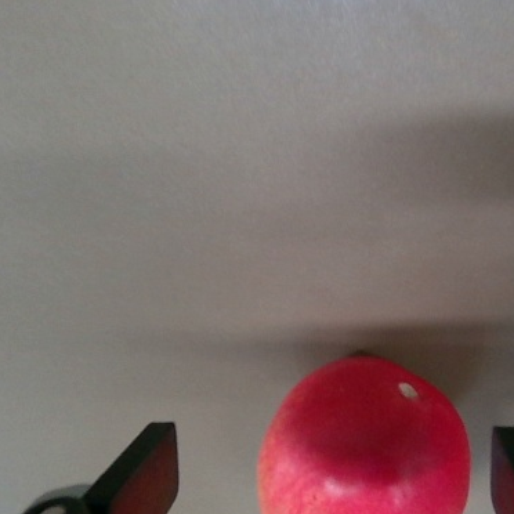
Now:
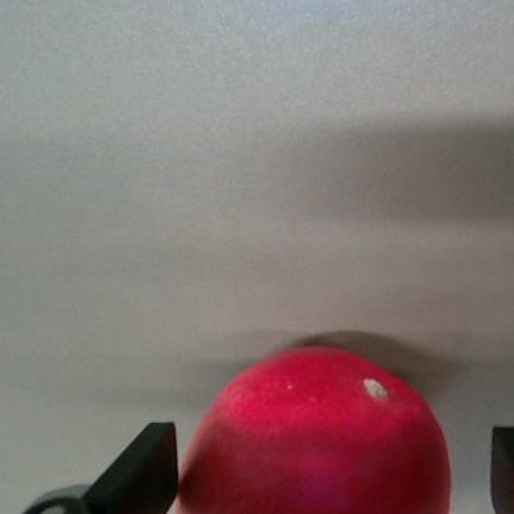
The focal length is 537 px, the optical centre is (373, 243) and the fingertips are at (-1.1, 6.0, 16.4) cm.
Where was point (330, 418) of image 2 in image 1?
[367, 424]
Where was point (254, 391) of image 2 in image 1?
[305, 401]
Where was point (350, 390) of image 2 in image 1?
[385, 395]
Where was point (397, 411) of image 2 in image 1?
[426, 409]
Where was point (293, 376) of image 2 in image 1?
[337, 386]
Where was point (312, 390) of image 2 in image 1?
[353, 399]
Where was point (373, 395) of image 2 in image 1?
[406, 396]
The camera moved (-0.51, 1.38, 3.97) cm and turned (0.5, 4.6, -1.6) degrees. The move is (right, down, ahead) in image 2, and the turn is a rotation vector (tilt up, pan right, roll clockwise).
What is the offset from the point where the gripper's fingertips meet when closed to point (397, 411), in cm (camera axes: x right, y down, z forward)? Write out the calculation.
Match in image 1: (426, 409)
Lens distortion: small
Without the rotation = (426, 409) rotated by (-0.5, -4.6, 1.6) degrees = (378, 414)
Shift in x = 378 - 397 = -19 px
Pixels from centre = 378 - 373 = 5 px
Depth = (focal length · move right - pixels from centre · move ahead) / shift = (537 · (-0.51) - 5 · 3.97) / (-19) = (-273.87 - 19.85) / (-19) = -293.72 / (-19) = 15.5 cm
Right of the camera = (x - centre x) · depth / focal length = (397 - 373) · 15.5 / 537 = 0.7 cm
Down from the camera = (y - centre y) · depth / focal length = (411 - 243) · 15.5 / 537 = 4.8 cm
From the fingertips = (right, down, depth) - fingertips = (0.7, 4.8, 15.5) - (-1.1, 6.0, 16.4) = (1.8, -1.2, -0.9) cm
Between the fingers? maybe
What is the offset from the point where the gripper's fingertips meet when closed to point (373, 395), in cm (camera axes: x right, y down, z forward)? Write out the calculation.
Match in image 1: (406, 396)
Lens distortion: small
Without the rotation = (406, 396) rotated by (-0.5, -4.6, 1.6) degrees = (359, 401)
Shift in x = 359 - 373 = -14 px
Pixels from centre = 359 - 373 = -14 px
Depth = (focal length · move right - pixels from centre · move ahead) / shift = (537 · (-0.51) - (-14) · 3.97) / (-14) = (-273.87 - (-55.58)) / (-14) = -218.29 / (-14) = 15.6 cm
Right of the camera = (x - centre x) · depth / focal length = (373 - 373) · 15.6 / 537 = 0.0 cm
Down from the camera = (y - centre y) · depth / focal length = (395 - 243) · 15.6 / 537 = 4.4 cm
From the fingertips = (right, down, depth) - fingertips = (0.0, 4.4, 15.6) - (-1.1, 6.0, 16.4) = (1.1, -1.6, -0.8) cm
Between the fingers? maybe
